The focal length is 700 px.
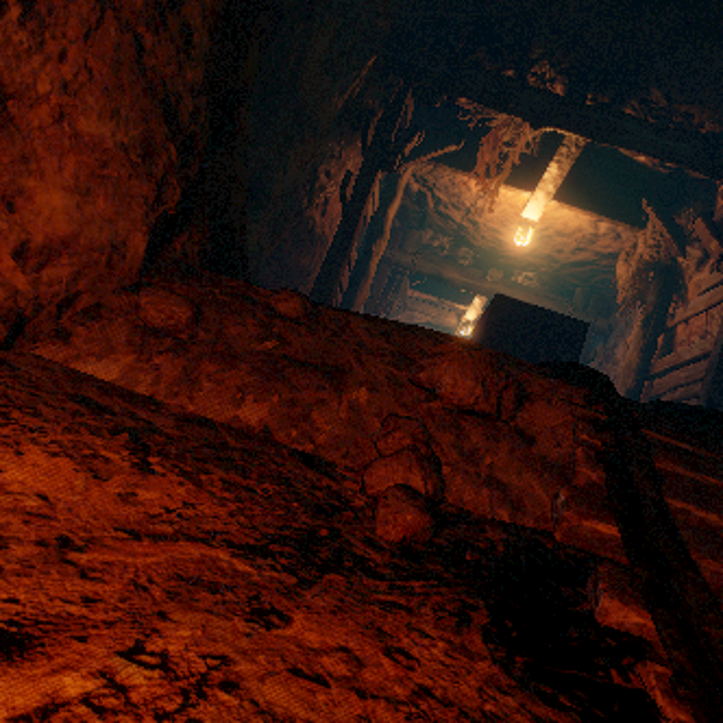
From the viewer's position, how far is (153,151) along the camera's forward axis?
2742mm

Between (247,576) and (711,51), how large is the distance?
25.1 feet

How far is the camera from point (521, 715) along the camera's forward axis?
45.6 inches

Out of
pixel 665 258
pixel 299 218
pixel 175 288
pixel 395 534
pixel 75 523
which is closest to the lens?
pixel 75 523

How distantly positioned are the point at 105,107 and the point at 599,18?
627 centimetres

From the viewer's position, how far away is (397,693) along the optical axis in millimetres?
1087

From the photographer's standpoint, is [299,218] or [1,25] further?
[299,218]

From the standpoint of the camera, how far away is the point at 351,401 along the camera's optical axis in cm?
251

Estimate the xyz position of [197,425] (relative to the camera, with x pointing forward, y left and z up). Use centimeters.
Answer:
(229, 54, -21)

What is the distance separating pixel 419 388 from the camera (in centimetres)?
258

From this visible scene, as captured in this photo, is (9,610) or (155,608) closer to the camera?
(9,610)

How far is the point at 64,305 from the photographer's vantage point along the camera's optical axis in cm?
252

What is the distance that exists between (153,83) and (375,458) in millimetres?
1709

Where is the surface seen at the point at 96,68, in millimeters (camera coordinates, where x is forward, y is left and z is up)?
(2488, 937, 1033)

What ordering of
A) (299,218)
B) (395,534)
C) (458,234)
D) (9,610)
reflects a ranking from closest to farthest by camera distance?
(9,610), (395,534), (299,218), (458,234)

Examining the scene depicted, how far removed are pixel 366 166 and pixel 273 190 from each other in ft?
5.26

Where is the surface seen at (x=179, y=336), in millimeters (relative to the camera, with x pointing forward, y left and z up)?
(2518, 657, 87)

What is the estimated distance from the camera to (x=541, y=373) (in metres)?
3.01

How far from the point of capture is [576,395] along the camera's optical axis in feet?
9.18

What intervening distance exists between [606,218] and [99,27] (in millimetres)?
8837

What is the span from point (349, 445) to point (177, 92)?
1642mm

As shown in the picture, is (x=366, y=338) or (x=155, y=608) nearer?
(x=155, y=608)

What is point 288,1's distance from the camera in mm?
4755
